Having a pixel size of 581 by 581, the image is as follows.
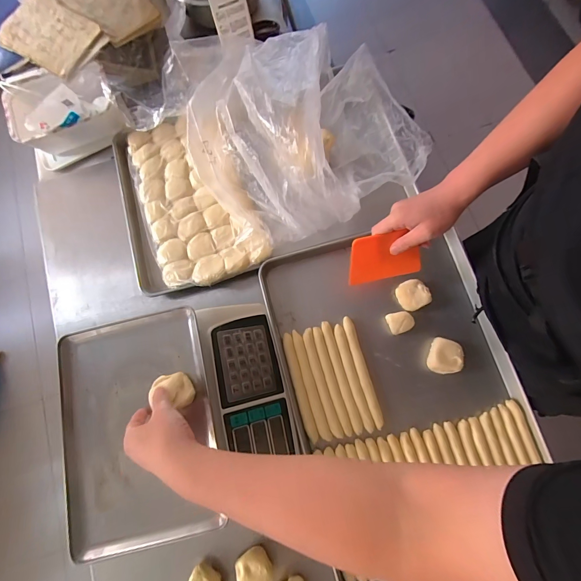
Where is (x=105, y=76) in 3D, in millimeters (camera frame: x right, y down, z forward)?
(-400, -462, 697)

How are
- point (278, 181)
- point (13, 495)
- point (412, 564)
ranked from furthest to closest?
point (13, 495) > point (278, 181) > point (412, 564)

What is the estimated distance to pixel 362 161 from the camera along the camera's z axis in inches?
26.81

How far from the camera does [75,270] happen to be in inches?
28.45

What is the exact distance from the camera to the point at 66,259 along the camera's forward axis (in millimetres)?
724

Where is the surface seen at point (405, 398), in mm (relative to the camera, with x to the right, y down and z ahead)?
(213, 201, 600)

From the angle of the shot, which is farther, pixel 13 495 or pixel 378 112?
pixel 13 495

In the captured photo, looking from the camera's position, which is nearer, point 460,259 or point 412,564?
point 412,564

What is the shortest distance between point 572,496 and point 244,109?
63.1 cm

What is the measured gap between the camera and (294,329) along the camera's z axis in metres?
0.628

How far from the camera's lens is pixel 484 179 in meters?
0.464

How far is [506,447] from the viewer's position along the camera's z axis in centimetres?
53.9

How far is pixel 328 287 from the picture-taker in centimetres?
65.4

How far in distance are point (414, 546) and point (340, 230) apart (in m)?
0.542

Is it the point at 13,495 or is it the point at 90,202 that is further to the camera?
the point at 13,495

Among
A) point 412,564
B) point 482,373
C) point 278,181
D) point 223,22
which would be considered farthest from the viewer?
point 223,22

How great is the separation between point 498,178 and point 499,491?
0.421m

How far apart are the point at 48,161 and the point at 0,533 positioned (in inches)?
63.39

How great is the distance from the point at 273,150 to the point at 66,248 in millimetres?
529

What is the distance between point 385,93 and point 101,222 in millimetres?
693

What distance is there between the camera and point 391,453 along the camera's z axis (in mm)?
563

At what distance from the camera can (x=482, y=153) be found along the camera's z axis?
1.524ft

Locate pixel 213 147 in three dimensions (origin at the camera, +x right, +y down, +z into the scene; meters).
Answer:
(-0.145, -0.268, 0.607)
